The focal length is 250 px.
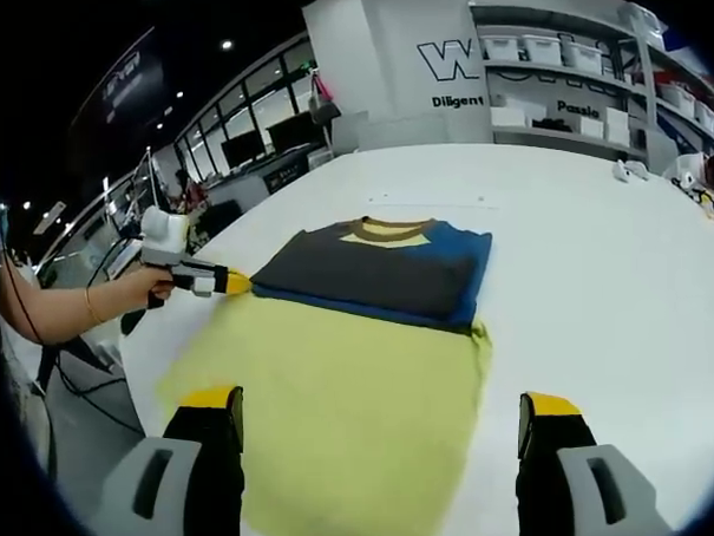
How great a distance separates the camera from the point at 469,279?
247 millimetres

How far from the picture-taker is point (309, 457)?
15.1 centimetres

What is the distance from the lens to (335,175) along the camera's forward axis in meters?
0.813

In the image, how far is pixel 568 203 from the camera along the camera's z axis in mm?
332

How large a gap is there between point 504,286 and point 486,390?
124 millimetres

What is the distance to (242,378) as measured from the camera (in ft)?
0.758

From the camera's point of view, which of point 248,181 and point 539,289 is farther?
point 248,181

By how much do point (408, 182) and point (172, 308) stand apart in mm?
605

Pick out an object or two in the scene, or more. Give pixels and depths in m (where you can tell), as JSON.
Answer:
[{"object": "yellow template", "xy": [339, 398], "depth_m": 0.190}, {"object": "table", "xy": [598, 256]}]

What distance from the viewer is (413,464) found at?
0.129 meters

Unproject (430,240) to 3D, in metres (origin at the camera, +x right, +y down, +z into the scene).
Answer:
(0.101, -0.039, 0.333)

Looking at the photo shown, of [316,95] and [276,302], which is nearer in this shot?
[276,302]

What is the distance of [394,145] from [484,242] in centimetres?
96.5

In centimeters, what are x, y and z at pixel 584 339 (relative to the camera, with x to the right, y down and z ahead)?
(20.8, 6.3, 14.9)

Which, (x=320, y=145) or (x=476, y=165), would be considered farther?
(x=320, y=145)

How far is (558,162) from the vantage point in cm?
52.2

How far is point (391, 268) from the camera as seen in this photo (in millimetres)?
302

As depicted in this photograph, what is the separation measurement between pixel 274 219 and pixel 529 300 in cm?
58.9
